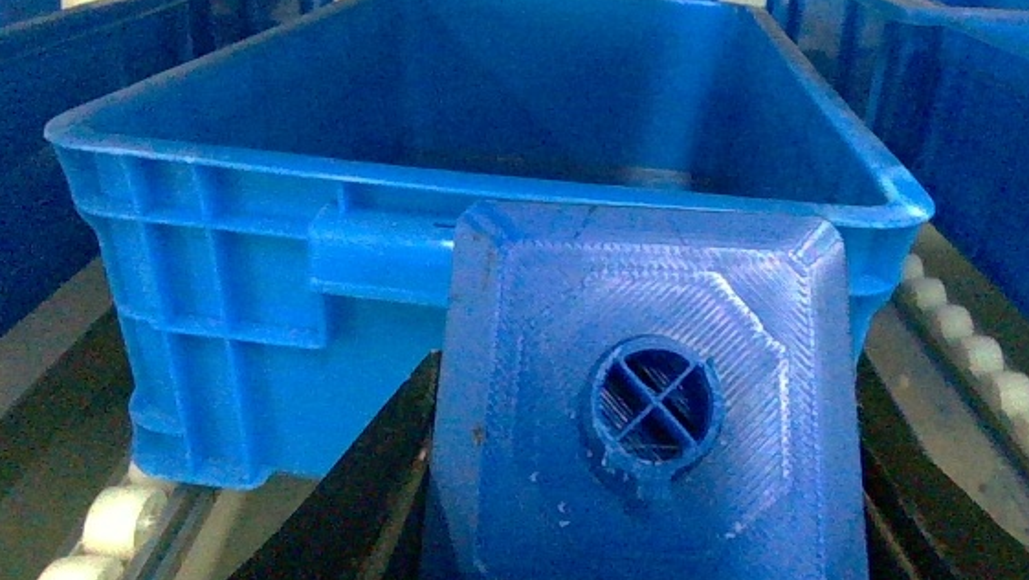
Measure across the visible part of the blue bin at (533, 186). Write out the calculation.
Physical span ≈ 32.2 cm
Edge pixels: (111, 285), (847, 113)
Span in the image = √((847 − 111)² + (285 − 113)²) = 756 px
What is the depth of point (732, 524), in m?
0.066
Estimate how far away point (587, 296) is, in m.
0.071
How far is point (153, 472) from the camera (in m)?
0.314
